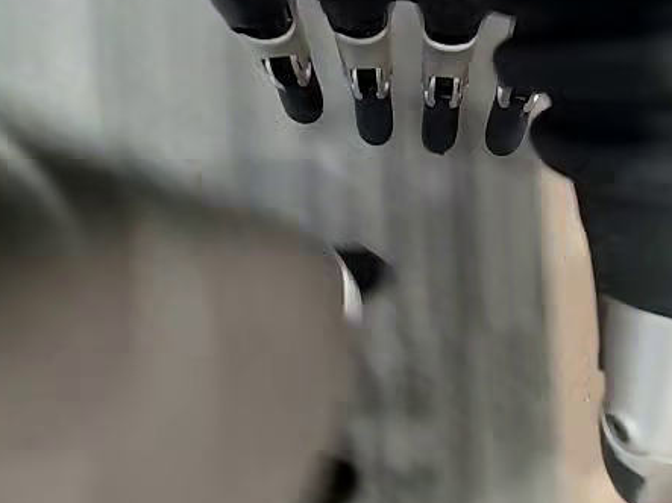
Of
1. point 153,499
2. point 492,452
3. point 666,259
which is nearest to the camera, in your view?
point 666,259

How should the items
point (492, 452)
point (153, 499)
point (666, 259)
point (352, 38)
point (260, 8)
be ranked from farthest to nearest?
point (492, 452) → point (153, 499) → point (352, 38) → point (260, 8) → point (666, 259)

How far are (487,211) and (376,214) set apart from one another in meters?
0.137

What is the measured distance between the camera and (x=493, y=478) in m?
0.561

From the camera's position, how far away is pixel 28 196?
16.1cm

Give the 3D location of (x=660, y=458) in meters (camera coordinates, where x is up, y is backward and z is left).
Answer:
(-0.033, -0.069, -0.051)

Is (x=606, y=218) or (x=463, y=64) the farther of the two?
(x=463, y=64)

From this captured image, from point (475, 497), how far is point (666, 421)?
58.1 cm

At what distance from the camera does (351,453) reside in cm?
56.0

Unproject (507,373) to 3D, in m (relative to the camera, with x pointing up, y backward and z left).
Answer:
(-0.152, -0.562, -0.212)

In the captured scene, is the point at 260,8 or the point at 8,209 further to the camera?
the point at 8,209

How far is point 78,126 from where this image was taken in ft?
1.849

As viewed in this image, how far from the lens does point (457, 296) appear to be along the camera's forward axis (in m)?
0.563

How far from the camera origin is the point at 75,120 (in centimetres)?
56.3

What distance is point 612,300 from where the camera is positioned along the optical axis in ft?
0.208

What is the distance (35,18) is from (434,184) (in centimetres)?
46.5

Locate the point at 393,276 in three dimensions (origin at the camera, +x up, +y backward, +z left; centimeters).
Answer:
(-3.0, -56.3, -7.0)

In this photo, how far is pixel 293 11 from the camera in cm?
12.0

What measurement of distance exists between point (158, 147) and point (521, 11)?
0.557 meters

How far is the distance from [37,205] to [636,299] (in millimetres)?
167

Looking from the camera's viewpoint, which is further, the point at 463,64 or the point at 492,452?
the point at 492,452

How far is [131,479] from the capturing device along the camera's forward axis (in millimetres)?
168

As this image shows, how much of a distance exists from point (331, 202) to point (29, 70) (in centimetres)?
34.4
